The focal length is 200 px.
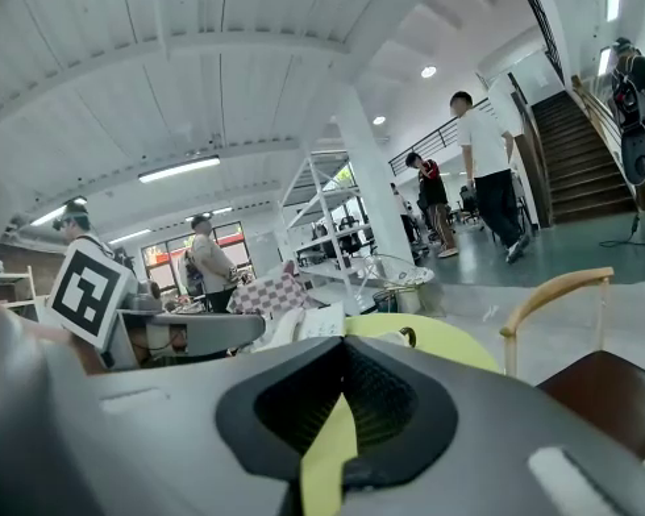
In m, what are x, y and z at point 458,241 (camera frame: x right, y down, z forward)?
(2.278, -0.243, 2.882)

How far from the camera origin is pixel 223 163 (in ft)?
10.606

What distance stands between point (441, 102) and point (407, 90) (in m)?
1.465

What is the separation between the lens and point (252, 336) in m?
0.168

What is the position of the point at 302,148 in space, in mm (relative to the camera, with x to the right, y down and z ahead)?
(-365, -1801, 2994)

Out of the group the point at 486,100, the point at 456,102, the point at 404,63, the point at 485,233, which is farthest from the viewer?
the point at 404,63

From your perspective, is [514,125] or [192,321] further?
[514,125]

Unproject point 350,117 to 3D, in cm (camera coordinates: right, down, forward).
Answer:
(26.7, -143.7, 173.9)

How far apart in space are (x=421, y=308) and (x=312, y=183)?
208.3 centimetres

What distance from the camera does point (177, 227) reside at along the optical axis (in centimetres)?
529.4

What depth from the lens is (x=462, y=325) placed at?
4.422 ft

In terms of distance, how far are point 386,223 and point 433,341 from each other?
159.7 centimetres

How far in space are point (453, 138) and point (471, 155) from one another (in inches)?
197.37

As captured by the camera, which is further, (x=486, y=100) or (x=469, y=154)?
(x=486, y=100)

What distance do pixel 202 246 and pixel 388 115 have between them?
7932 mm

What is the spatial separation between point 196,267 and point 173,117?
1744 mm

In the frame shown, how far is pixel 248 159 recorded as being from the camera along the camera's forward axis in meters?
3.371

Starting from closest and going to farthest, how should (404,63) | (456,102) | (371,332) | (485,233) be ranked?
(371,332), (456,102), (485,233), (404,63)

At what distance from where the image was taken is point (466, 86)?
11.713 ft

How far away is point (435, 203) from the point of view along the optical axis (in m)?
2.383

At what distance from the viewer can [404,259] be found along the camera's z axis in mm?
1778

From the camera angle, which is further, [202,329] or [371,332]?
[371,332]

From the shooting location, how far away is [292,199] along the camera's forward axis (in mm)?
3128
